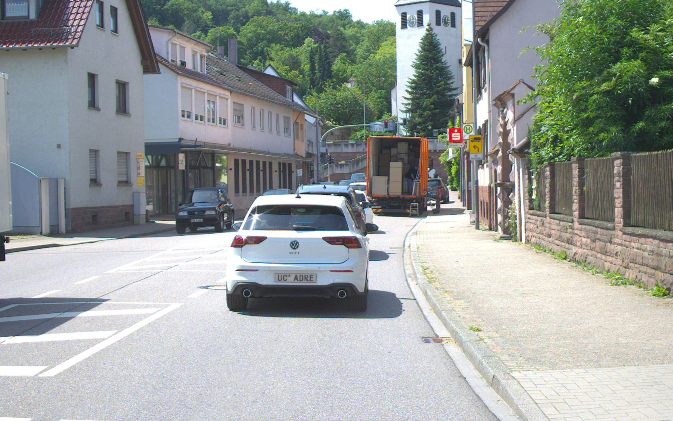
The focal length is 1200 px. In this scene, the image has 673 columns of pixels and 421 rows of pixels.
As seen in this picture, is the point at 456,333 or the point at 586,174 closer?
the point at 456,333

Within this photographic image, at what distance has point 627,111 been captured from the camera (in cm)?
2104

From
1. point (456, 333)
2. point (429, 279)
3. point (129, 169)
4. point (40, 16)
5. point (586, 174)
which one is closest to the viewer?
point (456, 333)

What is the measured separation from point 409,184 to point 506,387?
1984 inches

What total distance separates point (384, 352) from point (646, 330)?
8.66ft

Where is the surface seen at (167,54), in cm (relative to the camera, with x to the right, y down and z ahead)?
(-728, -656, 5247)

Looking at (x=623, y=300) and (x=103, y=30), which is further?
(x=103, y=30)

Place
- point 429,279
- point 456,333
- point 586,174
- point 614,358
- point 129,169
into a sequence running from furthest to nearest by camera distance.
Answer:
point 129,169 > point 586,174 > point 429,279 > point 456,333 > point 614,358

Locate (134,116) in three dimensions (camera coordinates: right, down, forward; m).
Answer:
(-8.30, -3.71, 49.84)

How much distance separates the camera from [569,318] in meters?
13.2

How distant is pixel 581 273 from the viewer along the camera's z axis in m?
19.1

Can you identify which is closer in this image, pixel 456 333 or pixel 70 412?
pixel 70 412

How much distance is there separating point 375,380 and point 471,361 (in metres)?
1.53

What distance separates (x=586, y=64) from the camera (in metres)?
21.4

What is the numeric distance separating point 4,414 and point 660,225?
10.3 metres

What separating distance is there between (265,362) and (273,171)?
6678 centimetres

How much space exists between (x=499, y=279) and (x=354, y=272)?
500 cm

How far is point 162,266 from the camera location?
923 inches

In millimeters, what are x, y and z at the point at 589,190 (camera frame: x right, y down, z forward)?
(4401, -268, 20712)

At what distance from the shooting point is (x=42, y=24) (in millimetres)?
44191

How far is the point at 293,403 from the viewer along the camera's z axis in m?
8.49

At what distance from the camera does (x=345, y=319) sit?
14079 millimetres

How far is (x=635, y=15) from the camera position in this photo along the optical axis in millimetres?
21411
